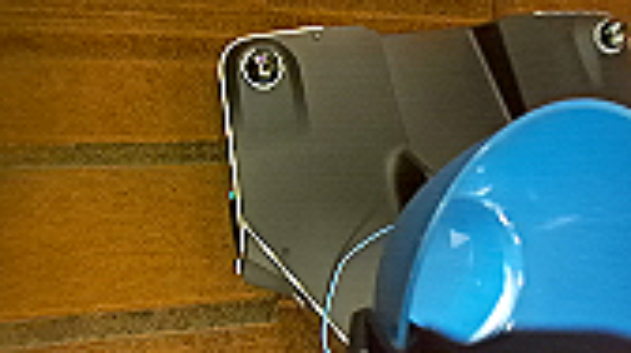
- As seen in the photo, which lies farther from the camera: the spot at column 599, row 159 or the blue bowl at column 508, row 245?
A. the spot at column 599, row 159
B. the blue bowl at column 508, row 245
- B
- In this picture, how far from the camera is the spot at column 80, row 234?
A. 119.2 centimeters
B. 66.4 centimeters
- B
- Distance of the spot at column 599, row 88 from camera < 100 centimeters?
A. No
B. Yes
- B
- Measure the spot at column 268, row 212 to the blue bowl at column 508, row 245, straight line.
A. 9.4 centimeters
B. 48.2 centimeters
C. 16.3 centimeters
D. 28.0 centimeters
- D
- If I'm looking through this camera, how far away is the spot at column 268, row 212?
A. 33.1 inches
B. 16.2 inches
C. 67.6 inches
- B
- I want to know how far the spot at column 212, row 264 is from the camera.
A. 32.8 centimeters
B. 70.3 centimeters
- B
